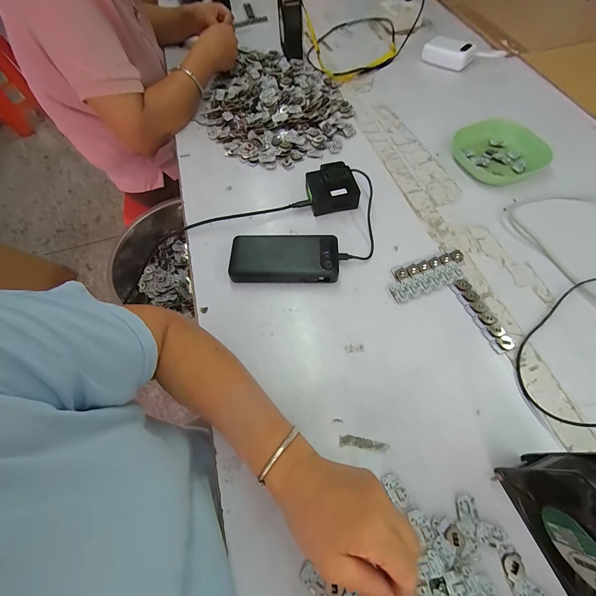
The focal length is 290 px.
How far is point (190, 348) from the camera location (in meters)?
0.297

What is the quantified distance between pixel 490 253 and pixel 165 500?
1.645ft

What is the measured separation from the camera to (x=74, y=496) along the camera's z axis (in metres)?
0.185

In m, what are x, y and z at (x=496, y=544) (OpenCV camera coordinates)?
(0.187, 0.233, 0.278)

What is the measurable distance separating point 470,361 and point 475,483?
0.427 feet

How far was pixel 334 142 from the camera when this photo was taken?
0.577 meters

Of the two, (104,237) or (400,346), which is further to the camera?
(104,237)

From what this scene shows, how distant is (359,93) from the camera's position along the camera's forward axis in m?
0.661

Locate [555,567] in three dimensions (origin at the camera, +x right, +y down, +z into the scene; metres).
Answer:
(0.227, 0.238, 0.261)

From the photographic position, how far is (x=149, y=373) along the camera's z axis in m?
0.285

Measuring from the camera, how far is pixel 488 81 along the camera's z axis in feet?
2.314

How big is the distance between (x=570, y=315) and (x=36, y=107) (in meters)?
2.857

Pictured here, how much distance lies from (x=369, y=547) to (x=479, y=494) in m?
0.164

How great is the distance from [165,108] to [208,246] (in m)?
0.347

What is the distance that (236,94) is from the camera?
631 mm

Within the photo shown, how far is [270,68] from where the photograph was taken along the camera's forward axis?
27.04 inches

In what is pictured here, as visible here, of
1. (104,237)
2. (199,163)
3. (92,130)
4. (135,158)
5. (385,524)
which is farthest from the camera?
(104,237)

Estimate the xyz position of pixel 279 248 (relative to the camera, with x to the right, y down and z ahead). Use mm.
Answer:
(-28, -73, 430)

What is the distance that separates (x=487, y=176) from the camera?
1.688 feet

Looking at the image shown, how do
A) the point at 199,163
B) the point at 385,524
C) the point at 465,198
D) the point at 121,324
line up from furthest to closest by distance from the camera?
the point at 199,163 > the point at 465,198 > the point at 121,324 > the point at 385,524

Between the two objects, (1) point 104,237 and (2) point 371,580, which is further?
(1) point 104,237

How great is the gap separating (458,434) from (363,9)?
1.267 meters

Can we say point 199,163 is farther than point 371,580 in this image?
Yes
